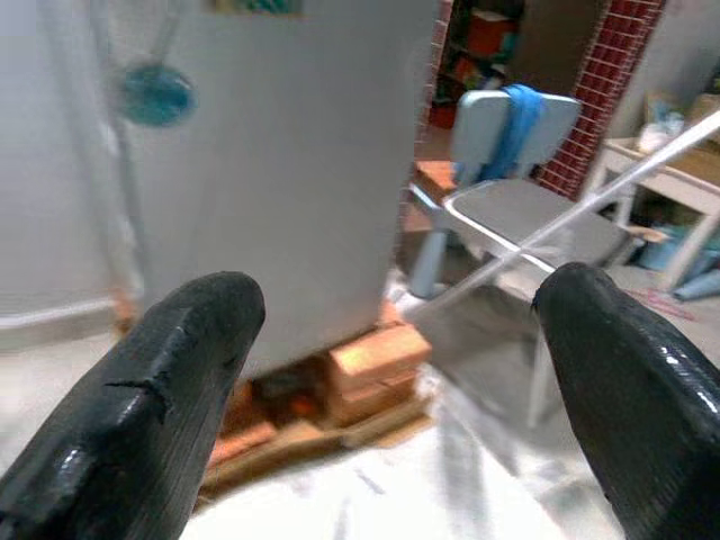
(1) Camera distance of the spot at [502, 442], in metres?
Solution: around 1.006 metres
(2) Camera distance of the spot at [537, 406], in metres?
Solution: around 1.018 metres
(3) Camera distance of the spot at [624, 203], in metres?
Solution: around 1.121 metres
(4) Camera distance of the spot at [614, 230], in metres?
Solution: around 1.074 metres
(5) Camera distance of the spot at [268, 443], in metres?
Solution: around 0.885 metres
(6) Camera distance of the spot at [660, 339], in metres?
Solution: around 0.069 metres
